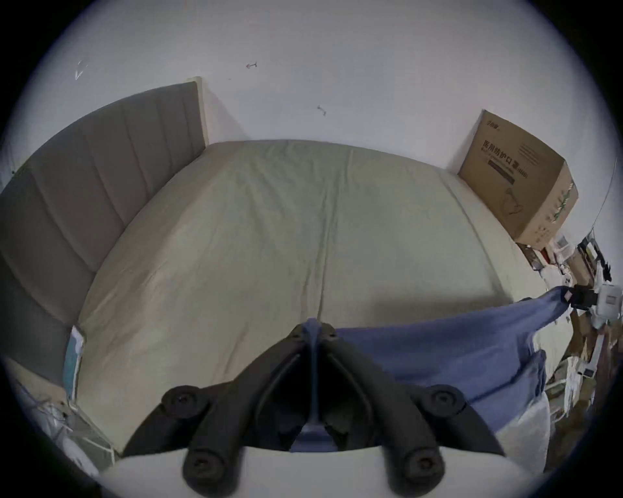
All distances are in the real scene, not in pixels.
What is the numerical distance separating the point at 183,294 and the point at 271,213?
0.253 meters

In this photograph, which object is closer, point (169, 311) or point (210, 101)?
point (169, 311)

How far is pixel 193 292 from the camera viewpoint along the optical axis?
26.5cm

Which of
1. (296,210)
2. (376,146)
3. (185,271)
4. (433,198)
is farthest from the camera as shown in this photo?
(376,146)

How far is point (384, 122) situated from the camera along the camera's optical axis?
29.04 inches

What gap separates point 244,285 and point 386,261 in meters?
0.269

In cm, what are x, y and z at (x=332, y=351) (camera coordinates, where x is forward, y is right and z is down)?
(7.8, 1.0, 4.8)

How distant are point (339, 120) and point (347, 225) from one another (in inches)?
26.46

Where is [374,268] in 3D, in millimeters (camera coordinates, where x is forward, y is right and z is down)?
(335, 118, 35)

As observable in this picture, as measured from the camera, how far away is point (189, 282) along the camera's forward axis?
0.277 meters

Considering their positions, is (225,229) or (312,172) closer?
(225,229)

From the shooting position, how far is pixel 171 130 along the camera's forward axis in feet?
1.511

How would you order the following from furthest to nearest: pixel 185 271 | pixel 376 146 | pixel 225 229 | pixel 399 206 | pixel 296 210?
pixel 376 146, pixel 399 206, pixel 296 210, pixel 225 229, pixel 185 271

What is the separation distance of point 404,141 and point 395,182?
0.447 m

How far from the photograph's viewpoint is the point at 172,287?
0.867 ft

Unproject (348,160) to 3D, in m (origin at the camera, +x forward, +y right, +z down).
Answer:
(0.681, 0.149, -0.364)

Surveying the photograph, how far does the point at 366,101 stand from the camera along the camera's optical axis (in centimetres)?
66.4

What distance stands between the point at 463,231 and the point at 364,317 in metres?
0.470

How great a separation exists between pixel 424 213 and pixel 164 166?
2.931 ft

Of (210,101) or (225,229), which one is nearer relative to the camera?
(225,229)

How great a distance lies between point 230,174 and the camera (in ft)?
1.745

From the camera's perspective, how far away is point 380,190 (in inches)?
21.21

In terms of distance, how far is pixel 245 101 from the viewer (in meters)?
0.655
